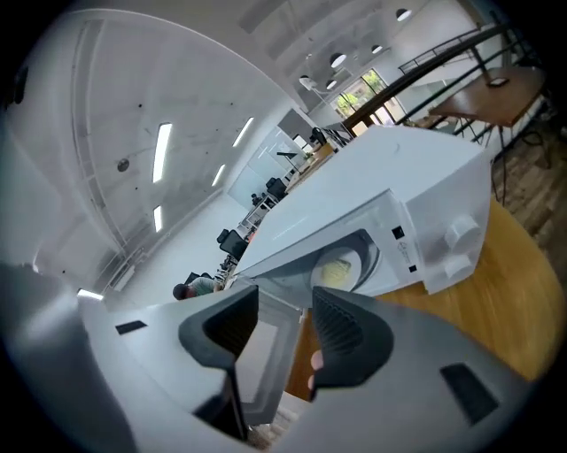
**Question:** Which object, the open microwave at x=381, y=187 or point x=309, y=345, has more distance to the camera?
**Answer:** point x=309, y=345

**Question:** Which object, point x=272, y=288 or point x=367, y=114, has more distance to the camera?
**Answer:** point x=367, y=114

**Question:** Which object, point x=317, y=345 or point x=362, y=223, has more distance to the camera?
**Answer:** point x=317, y=345

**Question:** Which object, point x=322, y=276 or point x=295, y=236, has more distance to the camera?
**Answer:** point x=322, y=276

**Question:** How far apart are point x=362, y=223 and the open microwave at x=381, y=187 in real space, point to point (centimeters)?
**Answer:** 4.5 cm

